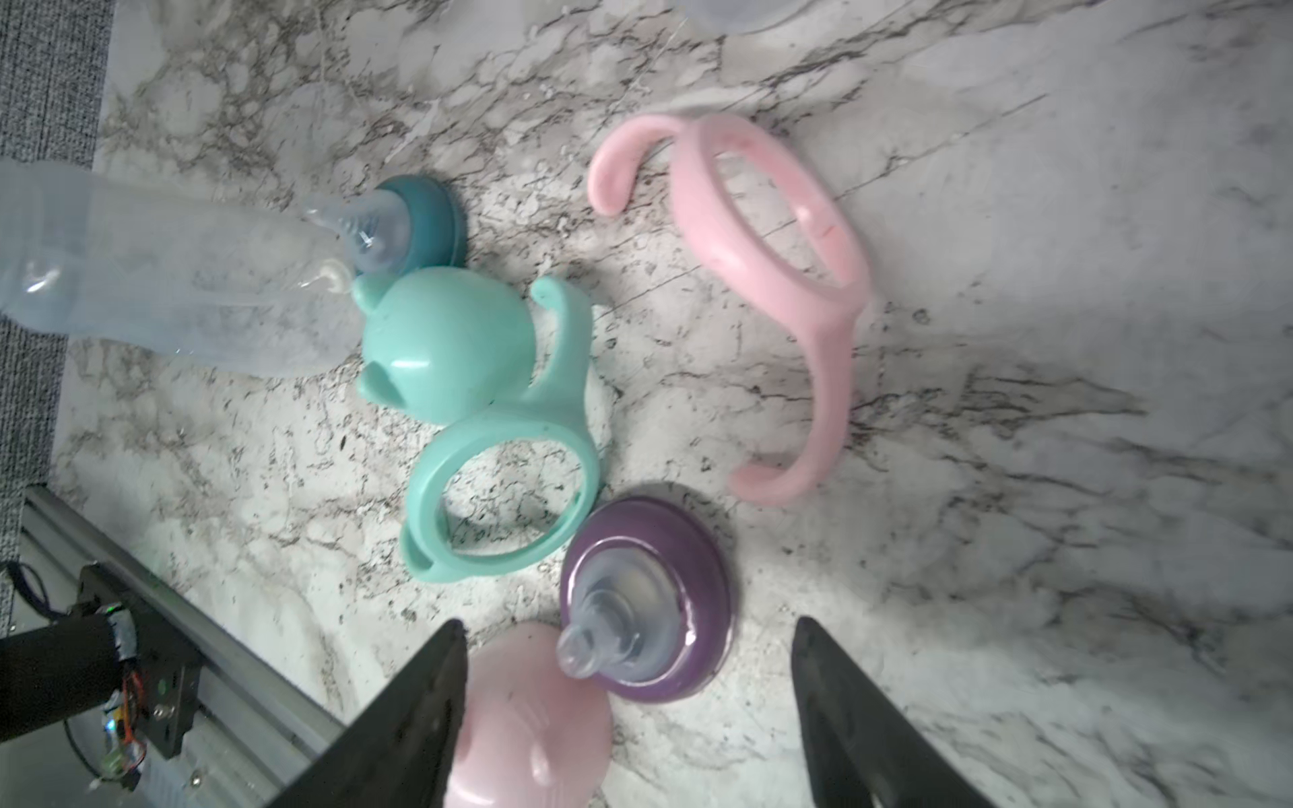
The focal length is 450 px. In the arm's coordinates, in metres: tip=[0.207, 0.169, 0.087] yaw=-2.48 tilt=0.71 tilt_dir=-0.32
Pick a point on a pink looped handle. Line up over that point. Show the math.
Pink looped handle: at (815, 310)
Spot straight below the gripper: (715, 574)
Error right in the picture ≈ 0.037 m
Error up in the picture ≈ 0.072 m
Picture right, in the arm's axes = (cos(yaw), sin(yaw)) = (cos(-2.48), sin(-2.48)) = (-0.789, -0.614)
Picture up, in the arm's axes = (-sin(yaw), cos(yaw)) = (0.614, -0.789)
Move = error right * picture right + error up * picture up = 0.037 * (-0.789, -0.614) + 0.072 * (0.614, -0.789) = (0.015, -0.080) m
New position = tip + move = (0.207, 0.169) + (0.015, -0.080) = (0.222, 0.089) m
Distance to move = sqrt(0.015^2 + (-0.080)^2) = 0.081 m
Lined up before the move (within 0.02 m)? 0.081 >= 0.02, so no
